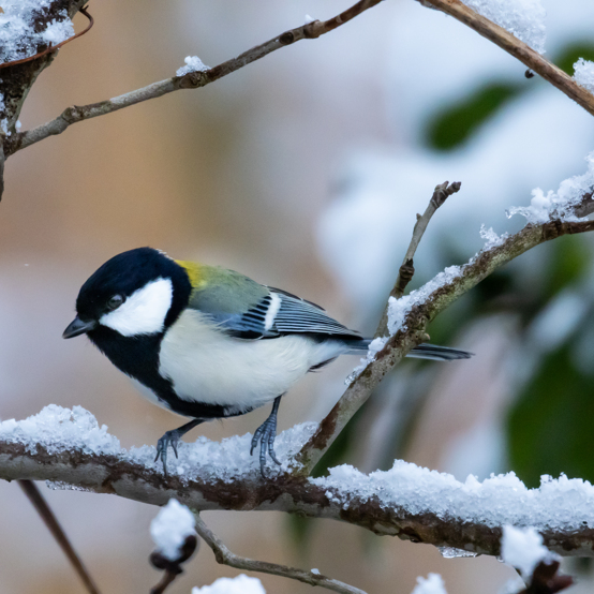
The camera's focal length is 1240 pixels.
Q: The bird at (210, 339) is how far from the camera? A rough figure will do. Say it as you would aloud.
A: Sixteen inches
Q: From the camera, how far is pixel (585, 291)? A rough figure will do. Say it as you would aloud.
A: Eighteen inches
Q: Pixel (138, 329) vs pixel (493, 494): is the first one nearer the camera? Yes or no?
A: No
